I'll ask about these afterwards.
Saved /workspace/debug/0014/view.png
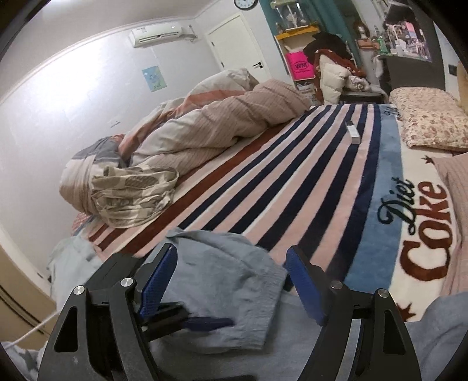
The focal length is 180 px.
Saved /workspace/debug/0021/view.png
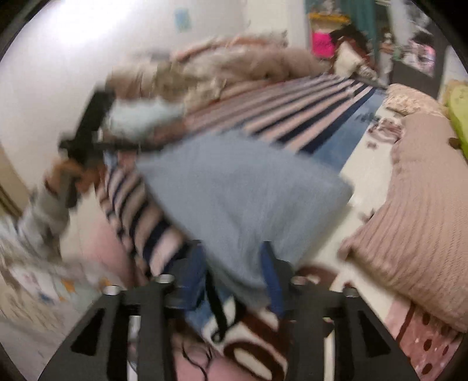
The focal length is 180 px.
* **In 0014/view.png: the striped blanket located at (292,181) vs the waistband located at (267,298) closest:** waistband
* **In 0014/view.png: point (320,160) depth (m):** 0.427
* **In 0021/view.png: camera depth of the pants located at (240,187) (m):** 0.234
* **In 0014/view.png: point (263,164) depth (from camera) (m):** 0.527
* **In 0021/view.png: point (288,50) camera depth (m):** 0.702
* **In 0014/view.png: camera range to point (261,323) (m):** 0.172
